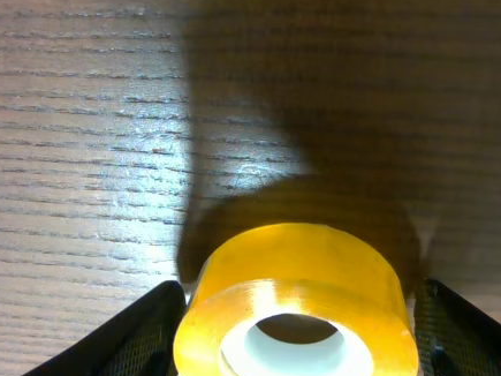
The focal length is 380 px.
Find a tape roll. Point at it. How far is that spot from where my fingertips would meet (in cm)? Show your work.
Where the fingertips would meet: at (295, 309), depth: about 9.5 cm
Tape roll: at (293, 268), depth: about 7.6 cm
Ahead = object depth - fingertip depth = 7.6 - 9.5 = -1.9 cm
Right of the fingertips: about 0.0 cm
Down from the fingertips: about -1.5 cm
Straight-line distance = sqrt(ahead^2 + right^2 + down^2) = sqrt((-1.9)^2 + 0.0^2 + (-1.5)^2) = 2.4 cm
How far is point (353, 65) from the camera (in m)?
0.072
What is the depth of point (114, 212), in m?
0.089
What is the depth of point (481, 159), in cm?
7.9
